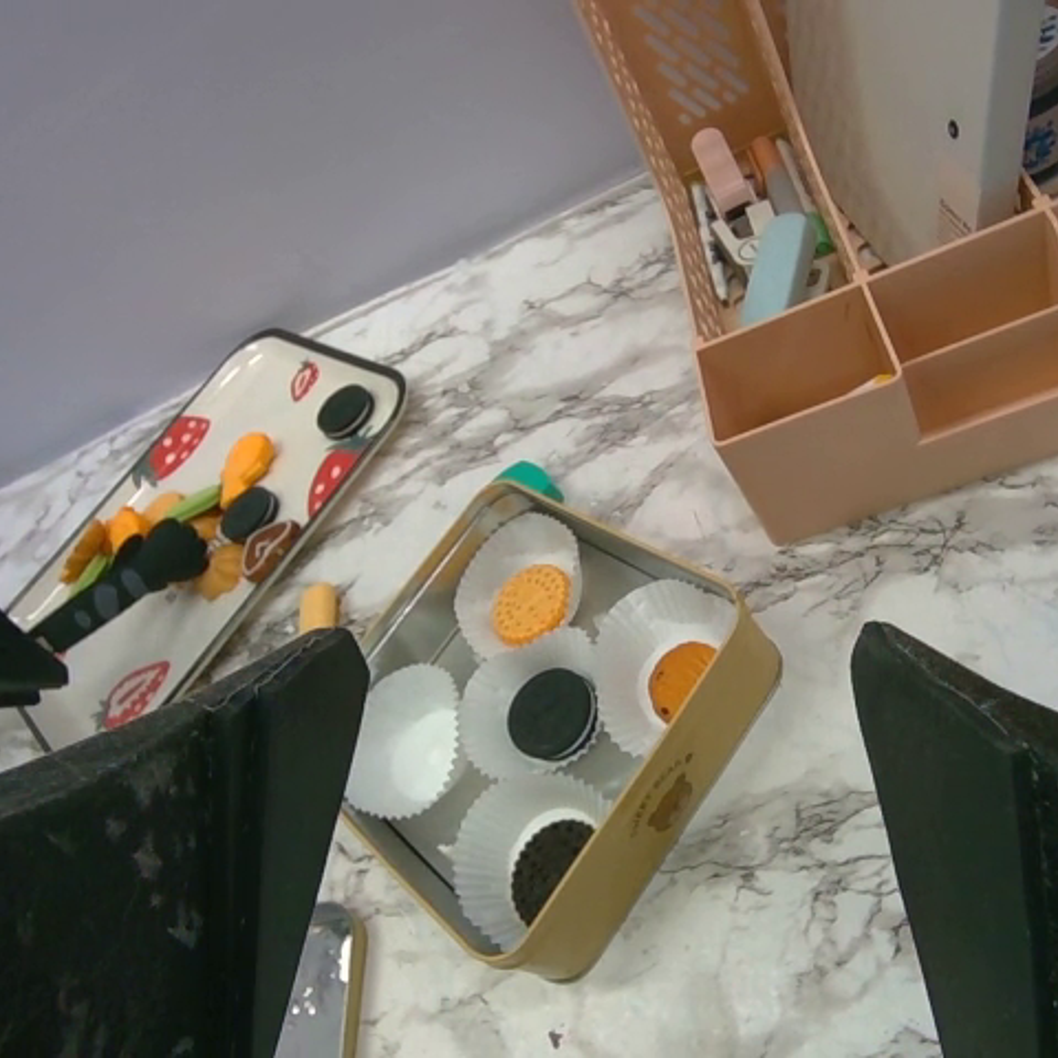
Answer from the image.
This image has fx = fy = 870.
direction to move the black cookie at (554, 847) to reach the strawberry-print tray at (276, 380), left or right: left
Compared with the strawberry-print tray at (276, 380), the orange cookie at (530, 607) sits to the right in the photo.
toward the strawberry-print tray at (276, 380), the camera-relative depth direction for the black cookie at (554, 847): farther
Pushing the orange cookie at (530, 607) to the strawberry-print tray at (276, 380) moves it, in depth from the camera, farther
